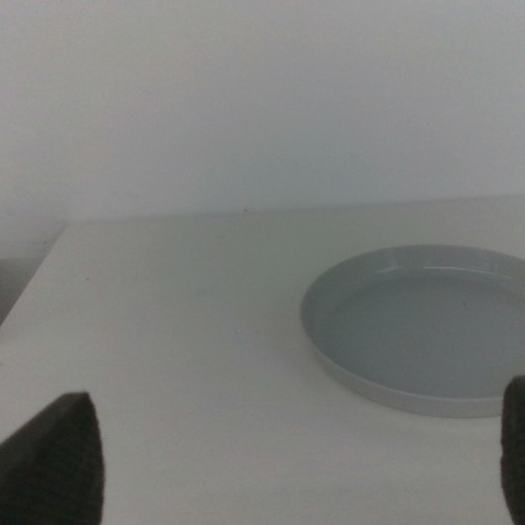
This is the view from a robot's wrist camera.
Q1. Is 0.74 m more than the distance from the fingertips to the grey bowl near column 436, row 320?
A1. yes

